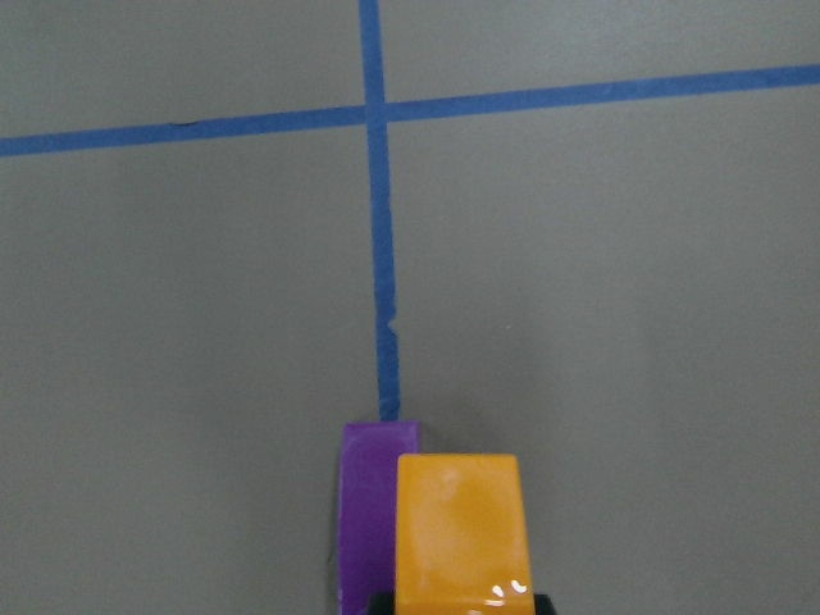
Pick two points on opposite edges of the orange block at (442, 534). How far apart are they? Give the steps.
Actual size ≈ 3.3 cm
Edge pixels: (396, 534), (525, 534)
Size in the image = 525 - 396 = 129 px
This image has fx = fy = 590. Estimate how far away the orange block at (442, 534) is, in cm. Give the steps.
Distance from the camera = focal length × actual size / size in the image = 590 × 3.3 / 129 = 15.1 cm
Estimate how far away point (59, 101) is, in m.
0.30
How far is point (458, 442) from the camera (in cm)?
25.6
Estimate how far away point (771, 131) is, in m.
0.27
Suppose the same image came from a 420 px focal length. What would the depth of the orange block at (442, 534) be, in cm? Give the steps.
Distance from the camera = focal length × actual size / size in the image = 420 × 3.3 / 129 = 10.7 cm
